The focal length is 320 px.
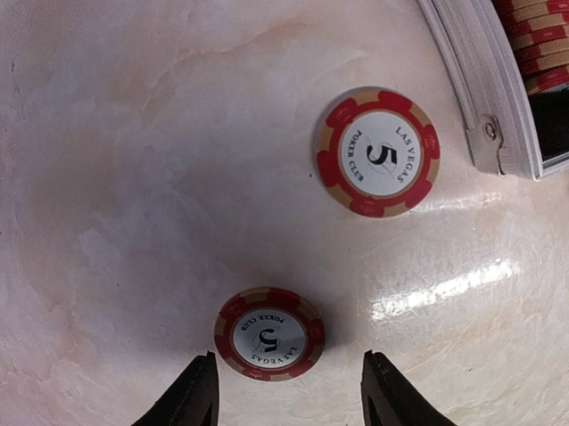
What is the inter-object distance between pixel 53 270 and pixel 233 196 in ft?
0.28

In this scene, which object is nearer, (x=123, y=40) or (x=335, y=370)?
(x=123, y=40)

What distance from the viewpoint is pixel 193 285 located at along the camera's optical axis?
0.10 m

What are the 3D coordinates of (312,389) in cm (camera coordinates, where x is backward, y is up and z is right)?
(-11.2, -7.0, 1.1)

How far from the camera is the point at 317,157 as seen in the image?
3.75 inches

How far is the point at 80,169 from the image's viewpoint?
99mm

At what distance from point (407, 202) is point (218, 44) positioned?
79 millimetres

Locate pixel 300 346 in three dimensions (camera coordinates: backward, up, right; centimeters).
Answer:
(-10.6, -4.8, 0.6)

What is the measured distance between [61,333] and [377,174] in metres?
0.15

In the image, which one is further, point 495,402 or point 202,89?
point 495,402

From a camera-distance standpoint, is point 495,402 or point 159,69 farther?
point 495,402

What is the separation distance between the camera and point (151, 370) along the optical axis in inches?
4.47

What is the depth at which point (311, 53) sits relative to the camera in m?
0.09

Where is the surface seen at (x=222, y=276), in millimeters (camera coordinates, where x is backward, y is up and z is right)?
(-104, -22, -21)

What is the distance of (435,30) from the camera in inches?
3.27

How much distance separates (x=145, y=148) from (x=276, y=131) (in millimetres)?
44

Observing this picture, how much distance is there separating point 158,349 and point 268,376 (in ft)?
0.15

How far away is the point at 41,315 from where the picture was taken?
0.368 ft

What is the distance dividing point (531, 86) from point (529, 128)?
1.5 cm

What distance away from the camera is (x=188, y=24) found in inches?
3.50

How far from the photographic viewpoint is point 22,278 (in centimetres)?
10.9
